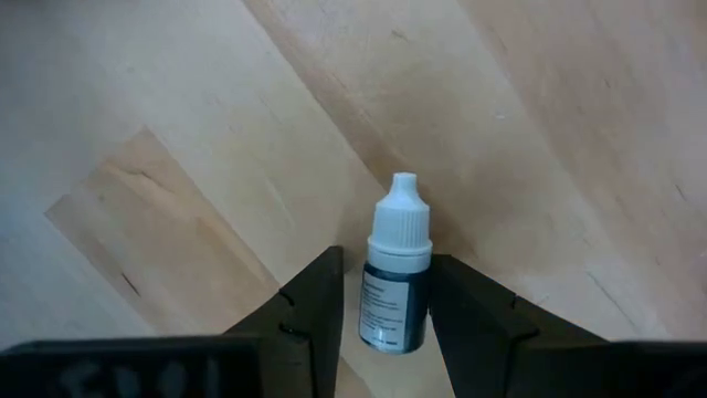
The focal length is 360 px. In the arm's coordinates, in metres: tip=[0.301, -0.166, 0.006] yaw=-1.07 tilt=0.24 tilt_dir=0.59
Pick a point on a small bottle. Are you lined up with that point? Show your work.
Small bottle: pixel (393, 291)
Spot straight below the gripper: (389, 264)
Gap right in the picture ≈ 0.000 m
Gap up in the picture ≈ -0.002 m
Picture right, in the arm's axes = (cos(yaw), sin(yaw)) = (cos(-1.07), sin(-1.07)) = (0.480, -0.877)
Picture up, in the arm's axes = (-sin(yaw), cos(yaw)) = (0.877, 0.480)
Move = gap right × picture right + gap up × picture up = 0.000 × (0.480, -0.877) + (-0.002) × (0.877, 0.480) = (-0.002, -0.001) m
Target = tip + move = (0.301, -0.166) + (-0.002, -0.001) = (0.299, -0.167) m
Distance to move = √((-0.002)² + (-0.001)²) = 0.002 m
Lined up (within 0.02 m)? 0.002 < 0.02, so yes
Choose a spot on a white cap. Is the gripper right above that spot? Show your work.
White cap: pixel (399, 241)
Spot straight below the gripper: (389, 264)
Gap right in the picture ≈ 0.001 m
Gap up in the picture ≈ 0.011 m
Picture right, in the arm's axes = (cos(yaw), sin(yaw)) = (cos(-1.07), sin(-1.07)) = (0.480, -0.877)
Picture up, in the arm's axes = (-sin(yaw), cos(yaw)) = (0.877, 0.480)
Move = gap right × picture right + gap up × picture up = 0.001 × (0.480, -0.877) + 0.011 × (0.877, 0.480) = (0.010, 0.004) m
Target = tip + move = (0.301, -0.166) + (0.010, 0.004) = (0.311, -0.162) m
Distance to move = √(0.010² + 0.004²) = 0.011 m
Lined up (within 0.02 m)? 0.011 < 0.02, so yes
